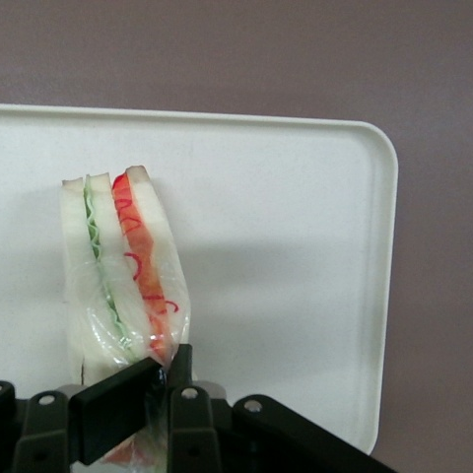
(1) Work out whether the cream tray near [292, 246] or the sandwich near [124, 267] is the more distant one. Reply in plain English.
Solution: As for the cream tray near [292, 246] and the sandwich near [124, 267], the farther away is the cream tray.
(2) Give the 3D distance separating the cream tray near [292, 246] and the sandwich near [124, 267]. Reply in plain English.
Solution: Measured in 3D, the distance from the cream tray near [292, 246] to the sandwich near [124, 267] is 0.145m.
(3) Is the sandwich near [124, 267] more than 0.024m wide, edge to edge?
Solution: yes
